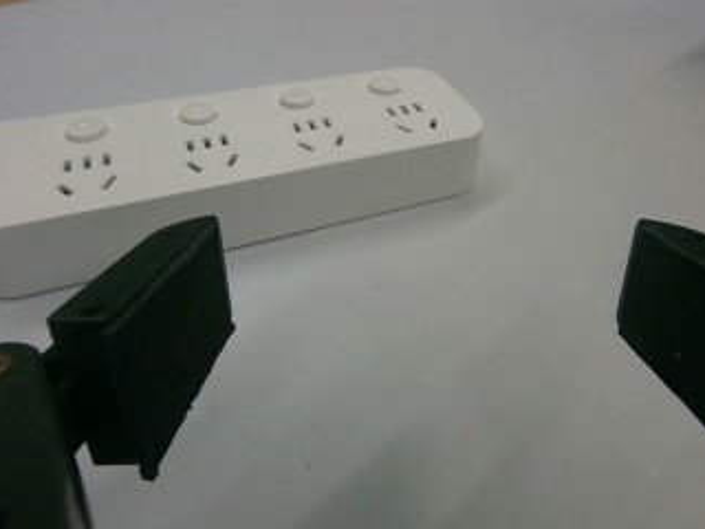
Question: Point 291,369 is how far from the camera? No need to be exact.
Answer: Roughly 15 centimetres from the viewpoint.

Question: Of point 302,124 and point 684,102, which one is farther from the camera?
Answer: Point 684,102, I'd say.

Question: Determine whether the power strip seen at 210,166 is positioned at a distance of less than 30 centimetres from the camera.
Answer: Yep.

